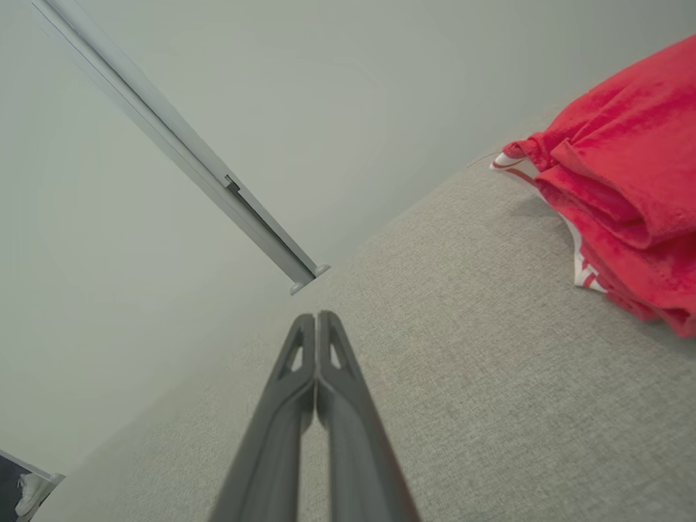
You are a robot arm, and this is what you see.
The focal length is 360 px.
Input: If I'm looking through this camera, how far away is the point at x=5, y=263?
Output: 65.3 centimeters
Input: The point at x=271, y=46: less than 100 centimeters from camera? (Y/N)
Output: Y
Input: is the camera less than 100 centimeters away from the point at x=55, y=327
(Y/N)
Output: Y
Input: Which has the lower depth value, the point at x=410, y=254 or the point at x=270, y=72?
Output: the point at x=410, y=254
